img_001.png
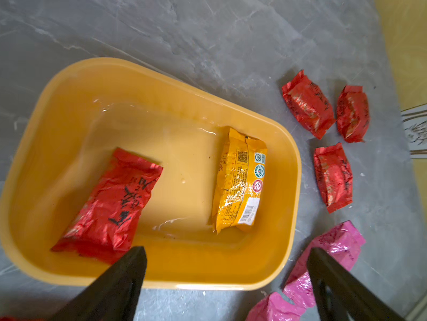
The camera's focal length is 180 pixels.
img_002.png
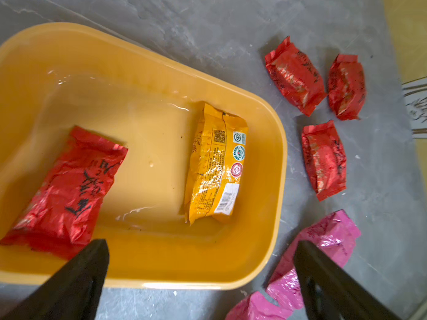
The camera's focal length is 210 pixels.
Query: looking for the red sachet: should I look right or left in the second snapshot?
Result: left
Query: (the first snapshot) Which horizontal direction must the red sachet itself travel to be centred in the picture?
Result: right
